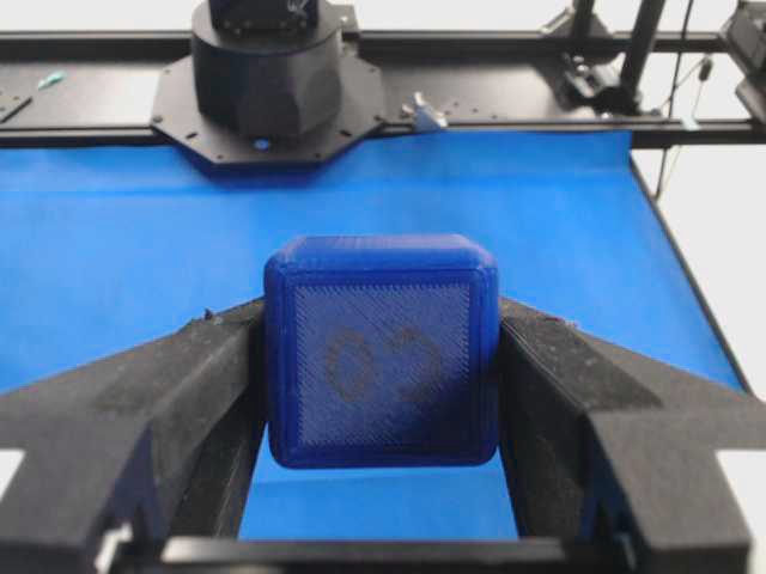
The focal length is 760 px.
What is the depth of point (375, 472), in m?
0.45
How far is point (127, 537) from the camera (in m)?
0.09
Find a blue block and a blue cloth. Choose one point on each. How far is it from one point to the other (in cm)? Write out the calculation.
Blue block: at (384, 323), depth ≈ 13.0 cm
Blue cloth: at (126, 239), depth ≈ 56.8 cm
Gap in the image plane ≈ 18.8 cm
Depth gap = 56.8 - 13.0 = 43.8 cm
Straight-line distance = sqrt(gap in the image plane^2 + depth gap^2) = sqrt(18.8^2 + 43.8^2) = 47.7 cm
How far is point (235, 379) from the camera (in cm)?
12.1
